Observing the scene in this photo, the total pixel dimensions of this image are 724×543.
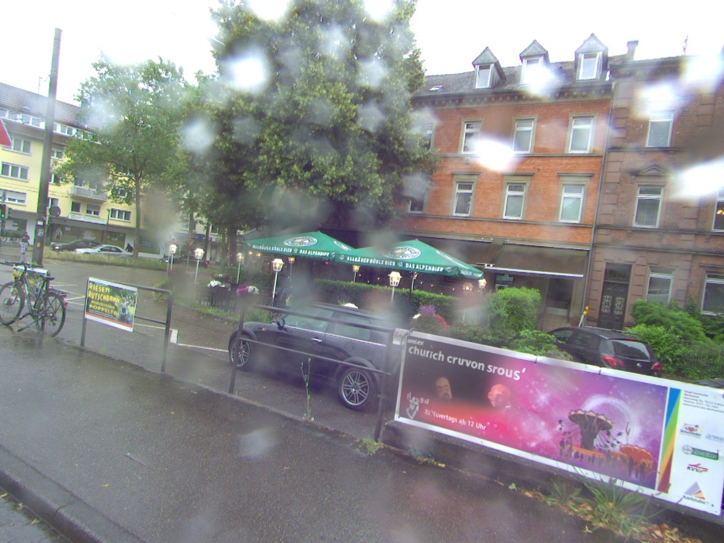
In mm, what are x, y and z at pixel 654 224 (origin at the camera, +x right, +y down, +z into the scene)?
(14123, -2160, 22088)

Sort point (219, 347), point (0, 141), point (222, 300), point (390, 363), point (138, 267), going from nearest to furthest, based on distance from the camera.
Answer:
point (0, 141) → point (390, 363) → point (219, 347) → point (222, 300) → point (138, 267)

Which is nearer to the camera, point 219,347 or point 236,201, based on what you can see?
point 219,347

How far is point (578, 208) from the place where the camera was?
2323cm

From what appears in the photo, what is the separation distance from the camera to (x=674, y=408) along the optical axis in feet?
10.4

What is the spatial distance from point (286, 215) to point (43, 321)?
509 inches

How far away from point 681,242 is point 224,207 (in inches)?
823

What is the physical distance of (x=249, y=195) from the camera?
824 inches

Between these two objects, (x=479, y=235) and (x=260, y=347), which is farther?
(x=479, y=235)

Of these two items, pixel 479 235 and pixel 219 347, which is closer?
pixel 219 347

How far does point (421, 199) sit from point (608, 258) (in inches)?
412

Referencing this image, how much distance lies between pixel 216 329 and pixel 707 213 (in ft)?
71.0

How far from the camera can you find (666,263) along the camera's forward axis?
2105cm

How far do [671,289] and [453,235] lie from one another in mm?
10607

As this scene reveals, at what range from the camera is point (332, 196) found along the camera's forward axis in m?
19.3

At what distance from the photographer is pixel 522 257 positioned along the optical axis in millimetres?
22966

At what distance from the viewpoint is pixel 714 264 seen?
20340 mm

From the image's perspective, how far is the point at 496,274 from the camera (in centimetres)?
2484

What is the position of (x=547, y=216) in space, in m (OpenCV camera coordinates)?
(9.65, -2.74, 23.64)

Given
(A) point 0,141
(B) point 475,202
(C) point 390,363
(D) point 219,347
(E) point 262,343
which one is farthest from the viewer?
(B) point 475,202

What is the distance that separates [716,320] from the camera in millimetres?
20074

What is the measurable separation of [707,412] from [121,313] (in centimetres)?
659

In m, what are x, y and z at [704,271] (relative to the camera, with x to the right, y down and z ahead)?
(15.35, 0.00, 20.54)
